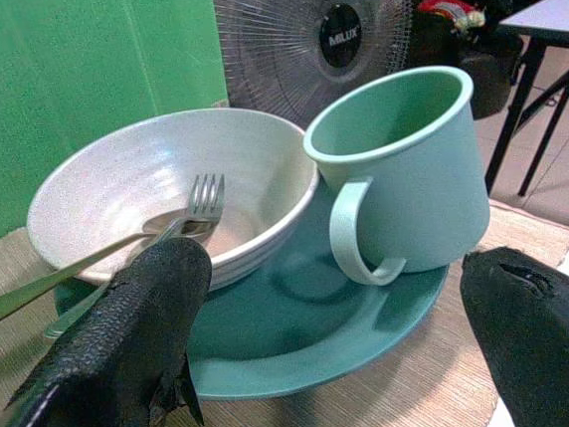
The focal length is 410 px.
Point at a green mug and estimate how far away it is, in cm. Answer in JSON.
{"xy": [428, 203], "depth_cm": 17.8}
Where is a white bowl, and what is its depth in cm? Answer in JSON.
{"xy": [131, 176], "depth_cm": 26.4}
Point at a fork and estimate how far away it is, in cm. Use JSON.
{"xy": [204, 200], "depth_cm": 27.2}
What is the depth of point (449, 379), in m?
0.191
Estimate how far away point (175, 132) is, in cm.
27.2
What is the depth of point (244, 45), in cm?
54.4
